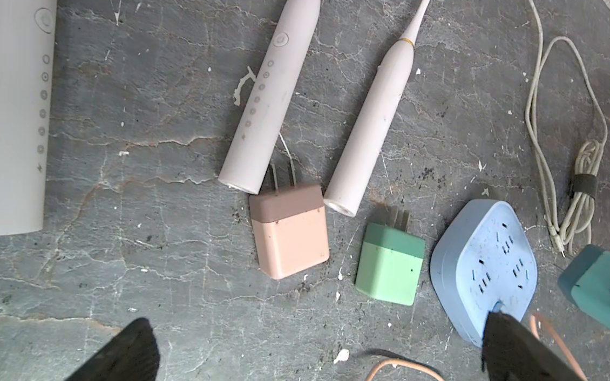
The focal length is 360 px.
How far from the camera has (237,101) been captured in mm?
225

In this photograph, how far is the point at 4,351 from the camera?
180mm

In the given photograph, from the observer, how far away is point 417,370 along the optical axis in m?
0.305

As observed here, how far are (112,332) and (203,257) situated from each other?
0.054m

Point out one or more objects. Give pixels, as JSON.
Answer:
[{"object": "bundled white cable", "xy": [586, 165]}]

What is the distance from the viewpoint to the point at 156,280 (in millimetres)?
208

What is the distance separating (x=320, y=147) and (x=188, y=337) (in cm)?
13.5

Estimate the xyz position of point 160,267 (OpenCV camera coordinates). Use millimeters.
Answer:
(-78, 38, 209)

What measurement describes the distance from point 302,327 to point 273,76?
6.04 inches

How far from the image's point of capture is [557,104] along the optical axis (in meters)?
0.413

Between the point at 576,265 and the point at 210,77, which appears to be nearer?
the point at 210,77

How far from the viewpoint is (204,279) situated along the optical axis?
22.1cm

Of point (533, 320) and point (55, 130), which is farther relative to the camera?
point (533, 320)

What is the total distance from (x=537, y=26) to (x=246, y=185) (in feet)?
1.300

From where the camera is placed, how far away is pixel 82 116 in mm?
187

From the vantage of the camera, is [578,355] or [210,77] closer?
[210,77]

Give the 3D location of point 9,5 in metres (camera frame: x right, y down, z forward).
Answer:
(-0.127, -0.076, 0.154)

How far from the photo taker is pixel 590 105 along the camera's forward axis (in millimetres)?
454
